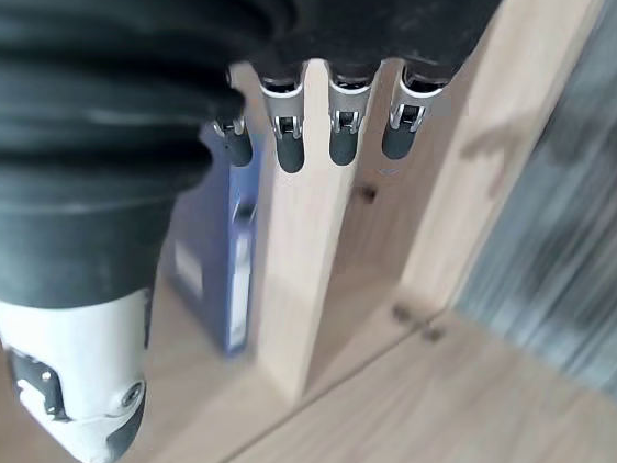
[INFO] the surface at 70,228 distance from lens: 4.7 centimetres.
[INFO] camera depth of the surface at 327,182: 32.2 centimetres.
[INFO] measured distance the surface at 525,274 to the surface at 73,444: 71.7 centimetres.
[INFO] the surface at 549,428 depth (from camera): 57.1 centimetres.
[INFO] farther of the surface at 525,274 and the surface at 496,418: The surface at 525,274.
